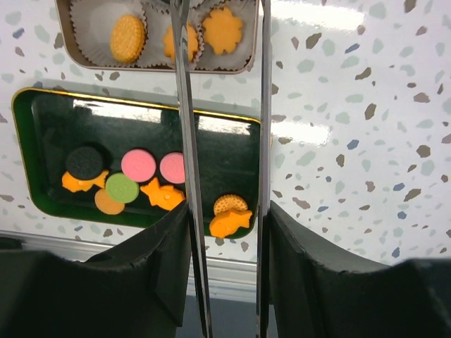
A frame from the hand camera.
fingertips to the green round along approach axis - 143 mm
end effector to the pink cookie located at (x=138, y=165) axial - 158 mm
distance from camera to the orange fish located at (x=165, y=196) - 381 mm
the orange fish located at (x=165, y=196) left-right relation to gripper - left
